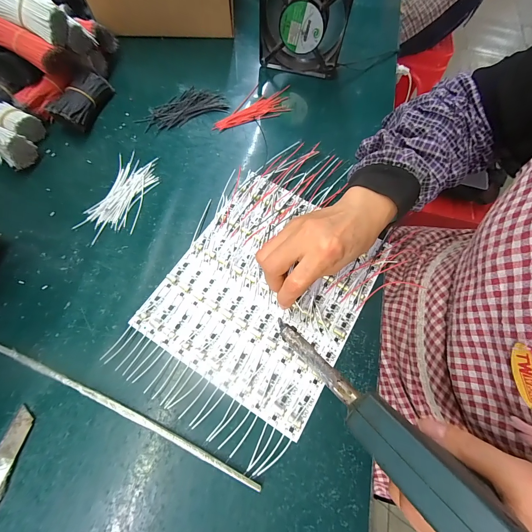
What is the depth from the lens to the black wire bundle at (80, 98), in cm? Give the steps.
Edges: (98, 74), (64, 125)
True size parallel to the image plane ~ 8.3 cm
Size in the image = sqrt((98 - 64)**2 + (125 - 74)**2) = 61 px
Focal length ~ 260 px
Distance = focal length * true size / size in the image = 260 * 8.3 / 61 = 35.4 cm
